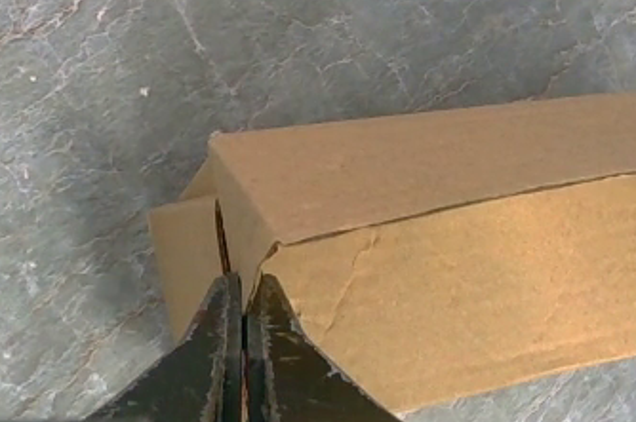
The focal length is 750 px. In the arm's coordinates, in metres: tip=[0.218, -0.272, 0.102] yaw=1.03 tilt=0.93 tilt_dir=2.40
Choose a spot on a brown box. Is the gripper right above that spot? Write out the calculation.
Brown box: pixel (467, 251)
Where the gripper would land: (188, 278)
Offset right in the image ≈ 0.045 m
Offset up in the image ≈ 0.010 m
Image right, in the arm's axes = (cos(yaw), sin(yaw)) = (cos(1.03), sin(1.03)) = (0.515, 0.857)
Image up, in the arm's axes = (-sin(yaw), cos(yaw)) = (-0.857, 0.515)
Move = offset right · image right + offset up · image up = 0.045 · (0.515, 0.857) + 0.010 · (-0.857, 0.515) = (0.015, 0.044) m
Goal = tip + move = (0.218, -0.272) + (0.015, 0.044) = (0.233, -0.228) m
Length of the move = √(0.015² + 0.044²) = 0.046 m
Lined up (within 0.02 m)? 0.046 ≥ 0.02, so no
